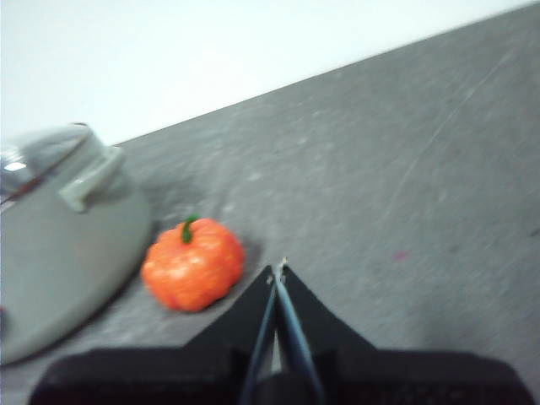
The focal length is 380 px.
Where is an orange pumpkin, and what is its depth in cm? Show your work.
Pixel: (191, 266)
Endpoints: (149, 290), (236, 239)
Apparent span = √((236 − 149)² + (290 − 239)²) = 101 px
True span ≈ 8.1 cm
Depth = focal length × true span ÷ apparent span = 380 × 8.1 ÷ 101 = 30.5 cm
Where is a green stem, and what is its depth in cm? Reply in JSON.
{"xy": [186, 232], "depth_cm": 32.0}
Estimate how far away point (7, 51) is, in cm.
73.6
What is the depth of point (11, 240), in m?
0.298
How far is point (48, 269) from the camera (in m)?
0.318
